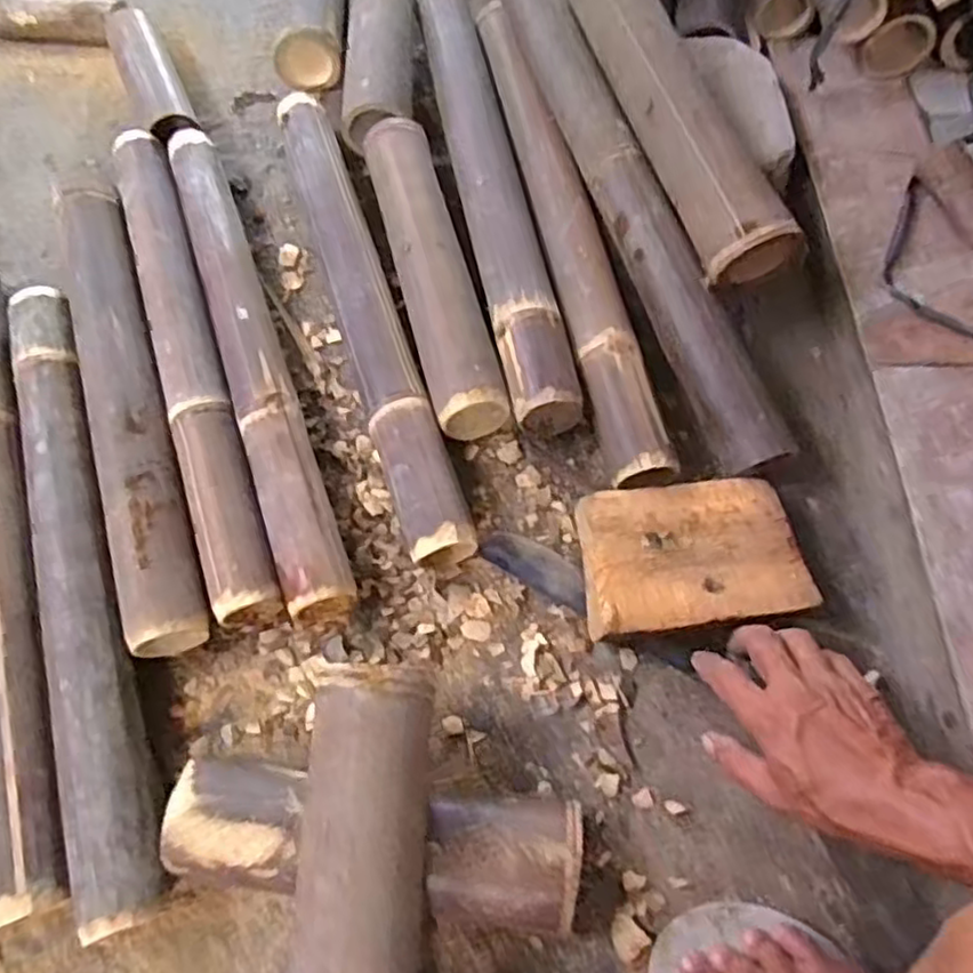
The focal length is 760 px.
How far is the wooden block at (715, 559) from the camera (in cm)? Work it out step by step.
Opposite edges: (581, 569), (798, 542)
True size ~ 17.4 cm
Size in pixels = sqrt((798 - 581)**2 + (569 - 542)**2) = 219 px
Distance = focal length * true size / size in pixels = 760 * 17.4 / 219 = 60.4 cm
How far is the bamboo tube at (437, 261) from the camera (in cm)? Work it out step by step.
Opposite edges: (386, 118), (482, 437)
True size ~ 32.5 cm
Size in pixels = sqrt((482 - 386)**2 + (437 - 118)**2) = 333 px
Distance = focal length * true size / size in pixels = 760 * 32.5 / 333 = 74.2 cm
